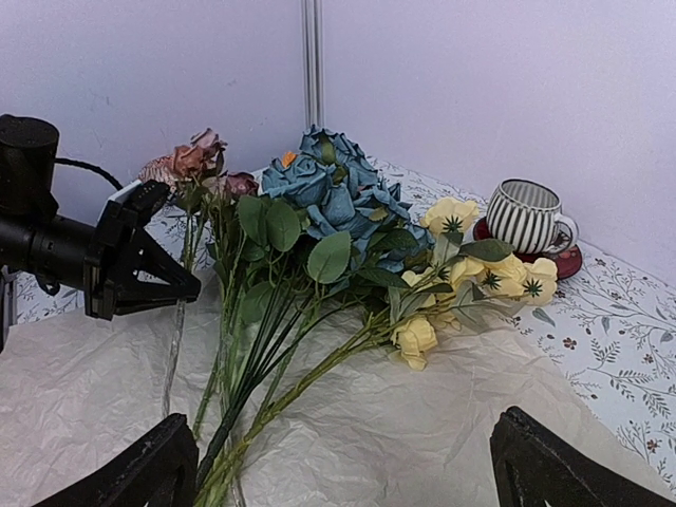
Operator check: the mug left or right of TCP?
Answer:
Right.
Operator check: the paper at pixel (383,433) left or right of TCP?
Answer:
Right.
I need the approach-axis distance from the fingertips to the paper. In centimetres, please.
Answer:
10.5 cm.
